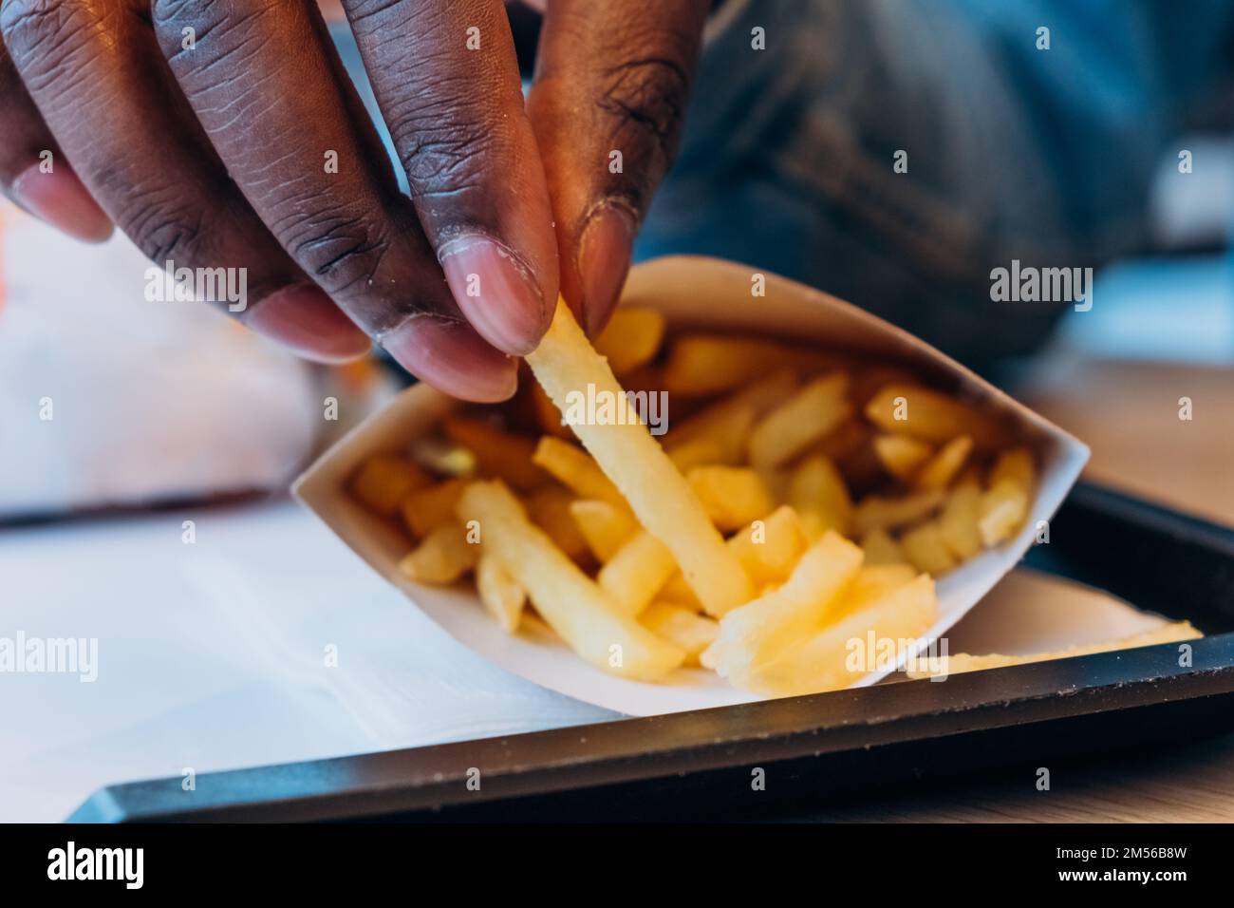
**Question:** What is the distance between the camera and the white paper container?
**Answer:** 26.7 centimeters

**Question:** Camera-to-paper cone of fries range?
**Answer:** 23.7 centimeters

**Question:** How much extra distance from the camera does the point at (1093, 49) have compared with the french fry located at (641, 468)?
**Answer:** 17.2 centimeters

